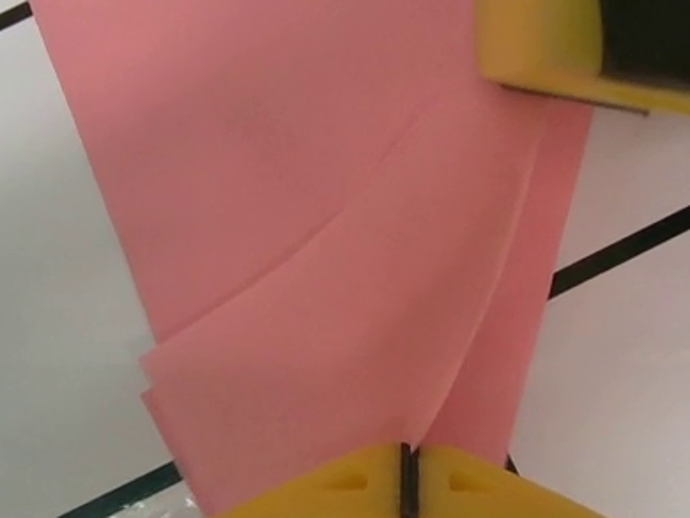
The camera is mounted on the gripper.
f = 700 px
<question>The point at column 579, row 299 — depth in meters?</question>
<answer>The camera is 0.125 meters from the point at column 579, row 299.</answer>
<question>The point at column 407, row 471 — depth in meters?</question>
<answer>The camera is 0.083 meters from the point at column 407, row 471.</answer>
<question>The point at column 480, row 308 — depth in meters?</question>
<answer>The camera is 0.125 meters from the point at column 480, row 308.</answer>
